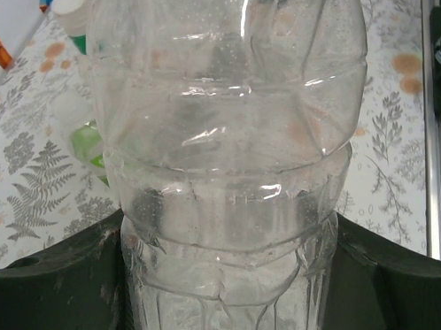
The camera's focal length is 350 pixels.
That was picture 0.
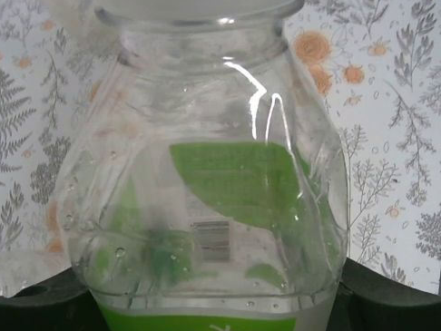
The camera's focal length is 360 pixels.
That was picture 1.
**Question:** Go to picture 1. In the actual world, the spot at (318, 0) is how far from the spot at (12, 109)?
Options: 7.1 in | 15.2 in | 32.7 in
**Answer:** 15.2 in

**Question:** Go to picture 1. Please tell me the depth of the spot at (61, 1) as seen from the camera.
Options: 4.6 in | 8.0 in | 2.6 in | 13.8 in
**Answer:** 13.8 in

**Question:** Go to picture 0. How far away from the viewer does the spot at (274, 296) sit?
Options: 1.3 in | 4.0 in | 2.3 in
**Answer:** 4.0 in

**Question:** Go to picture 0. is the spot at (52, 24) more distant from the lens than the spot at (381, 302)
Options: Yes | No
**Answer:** Yes

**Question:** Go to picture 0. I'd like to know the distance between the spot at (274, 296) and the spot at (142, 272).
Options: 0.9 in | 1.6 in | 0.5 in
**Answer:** 1.6 in

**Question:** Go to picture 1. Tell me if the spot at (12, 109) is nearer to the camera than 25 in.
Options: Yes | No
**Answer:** Yes

